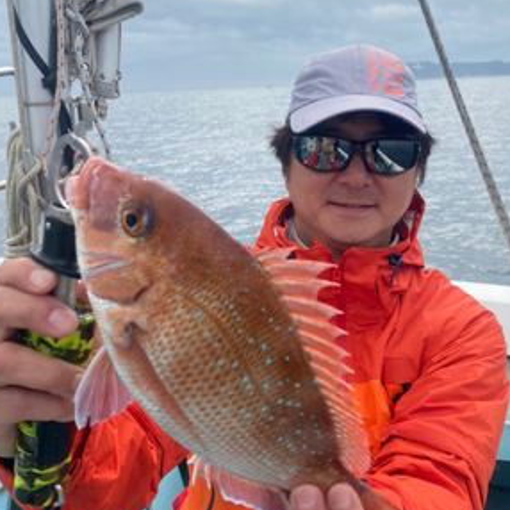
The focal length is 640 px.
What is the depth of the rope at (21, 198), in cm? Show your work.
Opposite edges: (18, 126), (17, 256)
Real size: about 10.1 cm
Size in the image = sqrt((18 - 17)^2 + (256 - 126)^2) = 130 px
Depth = focal length * real size / size in the image = 640 * 10.1 / 130 = 49.7 cm
